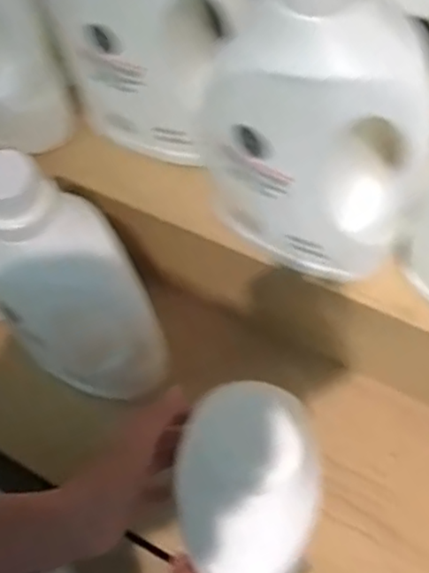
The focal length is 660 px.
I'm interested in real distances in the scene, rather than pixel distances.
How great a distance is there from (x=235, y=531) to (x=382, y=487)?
30.5 centimetres

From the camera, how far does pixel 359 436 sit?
0.69 meters

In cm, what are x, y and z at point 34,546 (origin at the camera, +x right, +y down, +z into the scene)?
(-12.8, 18.4, 47.1)

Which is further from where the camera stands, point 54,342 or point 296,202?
point 54,342

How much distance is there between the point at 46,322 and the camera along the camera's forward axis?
1.957 feet

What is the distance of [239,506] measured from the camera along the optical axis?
409mm

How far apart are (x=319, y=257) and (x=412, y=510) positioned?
0.27 metres

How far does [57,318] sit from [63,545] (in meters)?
0.19

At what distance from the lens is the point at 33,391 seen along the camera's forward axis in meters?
0.77

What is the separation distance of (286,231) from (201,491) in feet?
0.81

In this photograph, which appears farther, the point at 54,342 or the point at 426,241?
the point at 54,342

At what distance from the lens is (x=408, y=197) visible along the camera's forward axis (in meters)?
0.52

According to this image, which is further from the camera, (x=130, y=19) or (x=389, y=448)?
(x=389, y=448)

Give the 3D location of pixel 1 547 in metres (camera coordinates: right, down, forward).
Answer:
(-0.148, 0.181, 0.461)

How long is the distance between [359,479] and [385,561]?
7.6 cm

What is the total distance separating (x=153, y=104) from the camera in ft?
2.01

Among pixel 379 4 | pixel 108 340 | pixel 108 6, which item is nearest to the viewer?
pixel 379 4

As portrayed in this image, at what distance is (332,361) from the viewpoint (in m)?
0.72

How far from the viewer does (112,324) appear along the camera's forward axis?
0.58m

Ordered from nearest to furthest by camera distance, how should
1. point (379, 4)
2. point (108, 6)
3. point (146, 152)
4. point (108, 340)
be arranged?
point (379, 4)
point (108, 6)
point (108, 340)
point (146, 152)

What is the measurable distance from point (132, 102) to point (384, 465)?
437 mm

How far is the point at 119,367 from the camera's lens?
0.64m

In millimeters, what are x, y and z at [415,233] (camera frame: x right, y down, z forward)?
(164, -44, 542)
